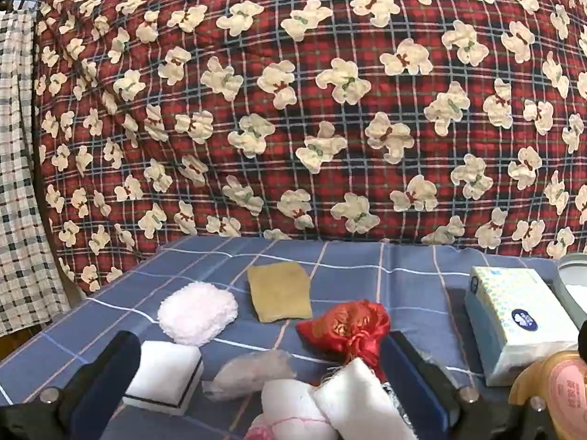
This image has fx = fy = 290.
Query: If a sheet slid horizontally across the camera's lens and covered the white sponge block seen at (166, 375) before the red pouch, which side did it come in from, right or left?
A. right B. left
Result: B
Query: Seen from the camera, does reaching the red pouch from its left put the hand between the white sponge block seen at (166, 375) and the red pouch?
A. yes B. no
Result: A
